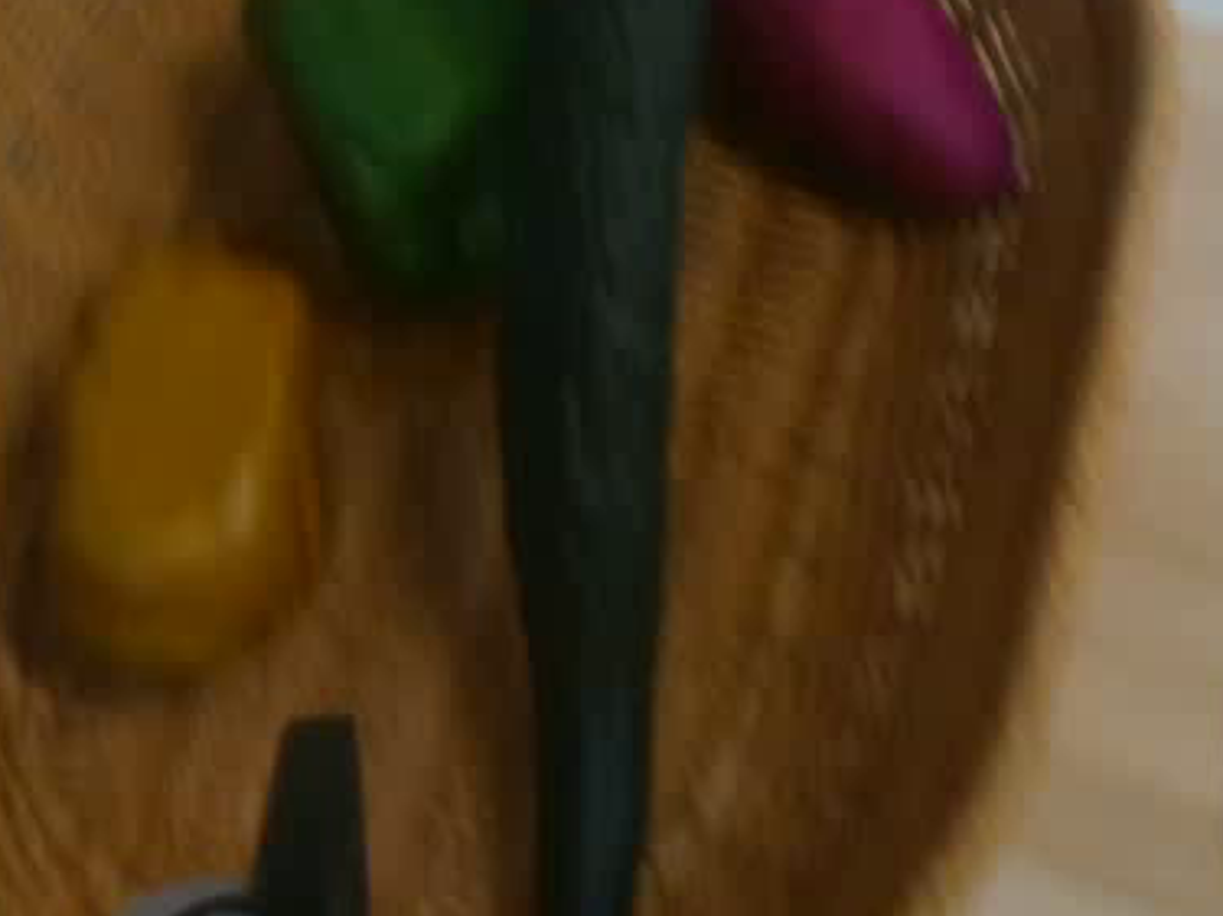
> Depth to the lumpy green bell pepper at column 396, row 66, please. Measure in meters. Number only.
0.410
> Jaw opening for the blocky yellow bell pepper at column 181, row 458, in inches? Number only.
2.2
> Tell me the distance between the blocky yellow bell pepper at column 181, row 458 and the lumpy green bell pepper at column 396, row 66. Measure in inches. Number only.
3.7
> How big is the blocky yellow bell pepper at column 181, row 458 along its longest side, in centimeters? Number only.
9.1
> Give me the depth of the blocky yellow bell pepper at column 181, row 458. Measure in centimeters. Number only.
38.5
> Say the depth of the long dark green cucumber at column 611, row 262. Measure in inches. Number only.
14.6
